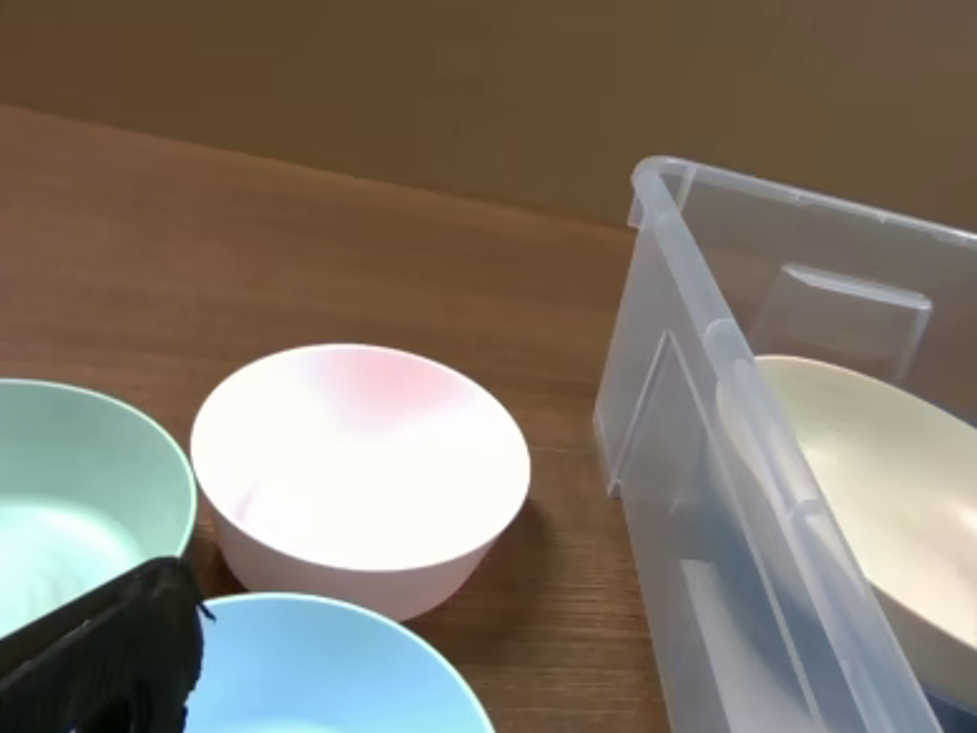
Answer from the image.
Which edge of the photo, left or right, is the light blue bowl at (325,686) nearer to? left
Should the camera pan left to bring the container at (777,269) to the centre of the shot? no
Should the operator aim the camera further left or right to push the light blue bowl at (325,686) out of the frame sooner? right
